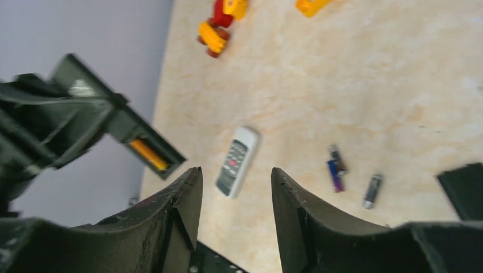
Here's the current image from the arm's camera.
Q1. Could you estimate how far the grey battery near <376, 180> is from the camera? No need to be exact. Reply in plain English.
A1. Judging by eye, the grey battery near <376, 180> is 29cm from the camera.

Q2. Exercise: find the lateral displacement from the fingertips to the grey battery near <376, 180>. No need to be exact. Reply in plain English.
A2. The left/right gap between the gripper fingers and the grey battery near <376, 180> measures 17cm right.

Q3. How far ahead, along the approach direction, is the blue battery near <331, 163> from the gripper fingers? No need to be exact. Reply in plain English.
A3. The approach depth from the fingertips to the blue battery near <331, 163> is about 11cm.

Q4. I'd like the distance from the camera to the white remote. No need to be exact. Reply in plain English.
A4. The white remote has a depth from the camera of 44cm.

